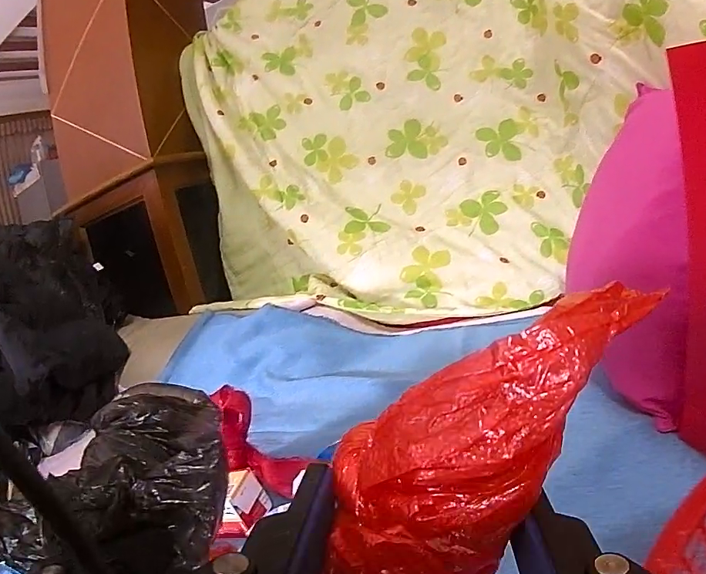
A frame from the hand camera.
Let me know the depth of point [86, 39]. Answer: 102.4 centimeters
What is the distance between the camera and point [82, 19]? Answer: 101.0 centimeters
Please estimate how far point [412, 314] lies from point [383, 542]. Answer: 75.1 centimeters
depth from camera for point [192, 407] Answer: 18.4 centimeters
